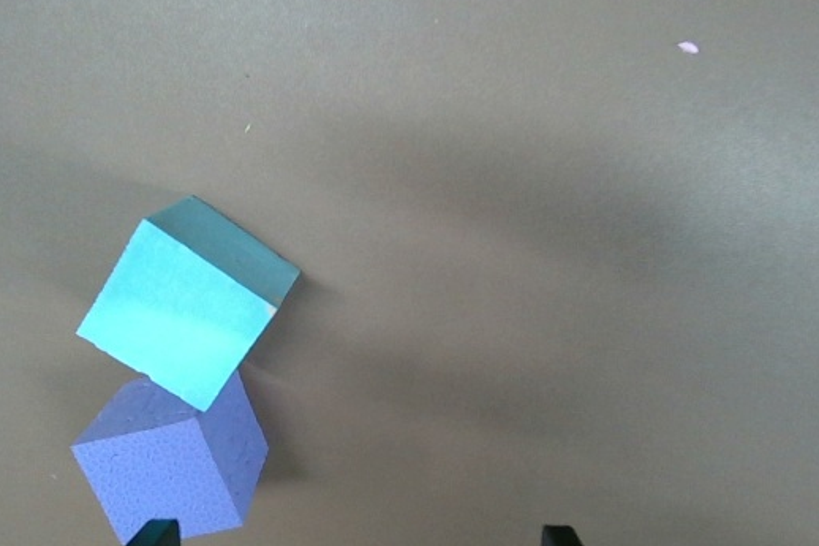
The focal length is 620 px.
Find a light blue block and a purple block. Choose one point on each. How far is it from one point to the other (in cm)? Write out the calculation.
Light blue block: at (193, 290), depth ≈ 24.3 cm
Purple block: at (158, 459), depth ≈ 26.7 cm
Difference in the image plane ≈ 7.6 cm
Depth difference = 26.7 − 24.3 = 2.4 cm
Distance = √(difference in the image plane² + depth difference²) = √(7.6² + 2.4²) = 8.0 cm
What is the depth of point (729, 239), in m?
0.295
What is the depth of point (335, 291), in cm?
30.4
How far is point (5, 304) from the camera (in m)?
0.305
